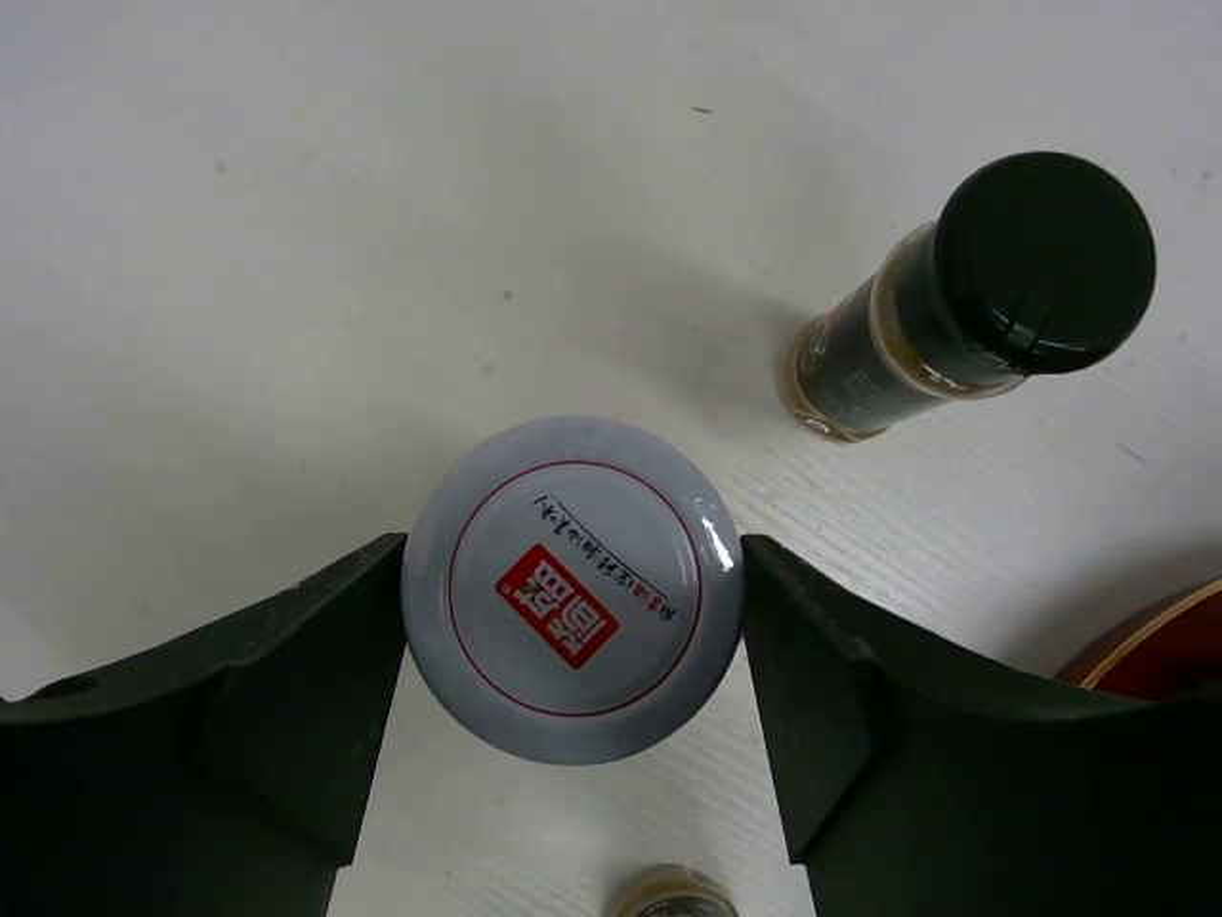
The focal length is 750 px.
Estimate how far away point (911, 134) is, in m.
0.246
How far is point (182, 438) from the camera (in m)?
0.222
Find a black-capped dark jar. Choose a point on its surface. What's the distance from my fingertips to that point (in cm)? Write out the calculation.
Where the fingertips would meet: at (573, 552), depth ~ 14.9 cm
Black-capped dark jar: at (1028, 281), depth ~ 13.2 cm
Ahead = object depth - fingertip depth = 13.2 - 14.9 = -1.7 cm
Right of the fingertips ~ 8.2 cm
Down from the fingertips ~ -5.0 cm
Total distance = sqrt(ahead**2 + right**2 + down**2) = sqrt((-1.7)**2 + 8.2**2 + (-5.0)**2) = 9.8 cm
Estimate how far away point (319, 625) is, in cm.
10.3
